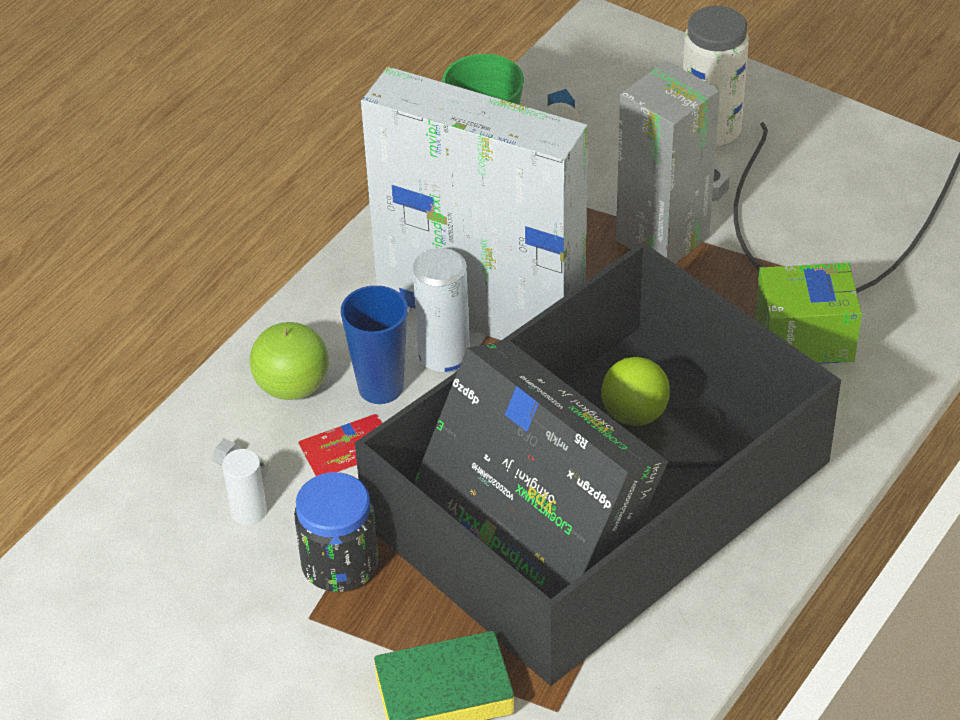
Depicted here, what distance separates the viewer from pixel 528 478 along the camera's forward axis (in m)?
1.98

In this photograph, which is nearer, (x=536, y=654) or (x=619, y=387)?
(x=536, y=654)

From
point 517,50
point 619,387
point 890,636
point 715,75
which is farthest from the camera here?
point 517,50

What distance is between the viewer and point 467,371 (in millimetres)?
2016

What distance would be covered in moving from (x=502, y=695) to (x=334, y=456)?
0.35 meters

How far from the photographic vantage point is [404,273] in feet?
7.41

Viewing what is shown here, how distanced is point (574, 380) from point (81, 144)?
1.52m

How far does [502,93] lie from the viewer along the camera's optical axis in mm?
2472

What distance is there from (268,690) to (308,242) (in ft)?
4.72

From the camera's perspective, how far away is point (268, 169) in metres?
3.45

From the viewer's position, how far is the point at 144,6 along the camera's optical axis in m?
3.74

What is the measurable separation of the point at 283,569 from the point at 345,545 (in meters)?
0.10

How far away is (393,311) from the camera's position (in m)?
2.18

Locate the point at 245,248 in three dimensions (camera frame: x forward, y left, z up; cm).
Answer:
(333.0, 35.7, 17.0)

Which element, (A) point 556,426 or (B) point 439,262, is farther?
(B) point 439,262

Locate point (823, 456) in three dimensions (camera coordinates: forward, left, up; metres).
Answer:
(2.125, -0.334, -0.094)

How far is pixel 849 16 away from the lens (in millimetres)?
3672
